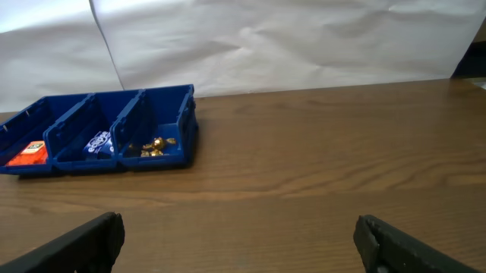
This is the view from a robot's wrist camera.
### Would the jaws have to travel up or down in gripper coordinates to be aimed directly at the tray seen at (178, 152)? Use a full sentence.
For pointing at the tray seen at (178, 152), the required vertical shift in the gripper's frame is down.

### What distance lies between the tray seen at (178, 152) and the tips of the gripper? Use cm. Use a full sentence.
The distance separating the tray seen at (178, 152) from the fingertips is 28.6 cm.

